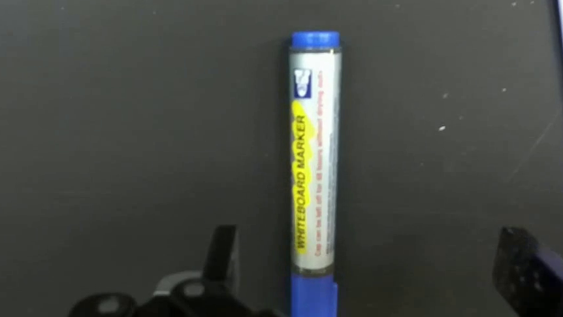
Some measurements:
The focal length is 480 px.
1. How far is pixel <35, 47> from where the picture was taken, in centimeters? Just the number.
17.7
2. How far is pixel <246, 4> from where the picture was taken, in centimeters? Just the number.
18.0
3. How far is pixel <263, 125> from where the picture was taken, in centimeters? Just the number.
19.1
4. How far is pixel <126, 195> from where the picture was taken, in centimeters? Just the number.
19.3
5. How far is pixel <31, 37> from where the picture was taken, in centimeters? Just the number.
17.6
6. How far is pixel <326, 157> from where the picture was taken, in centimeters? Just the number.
18.2
